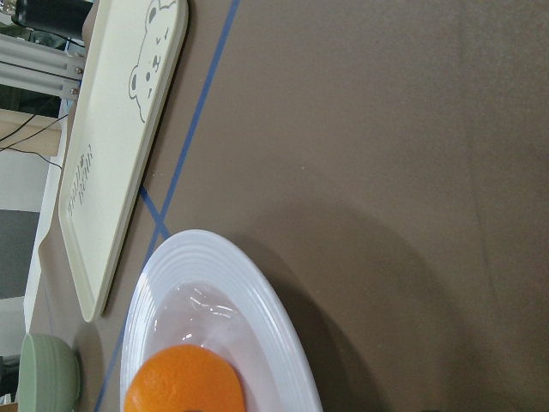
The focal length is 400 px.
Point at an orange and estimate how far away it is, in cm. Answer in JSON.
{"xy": [185, 378], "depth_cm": 21.2}
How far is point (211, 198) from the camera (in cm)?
28.7
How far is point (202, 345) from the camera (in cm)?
25.5
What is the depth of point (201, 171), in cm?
30.0
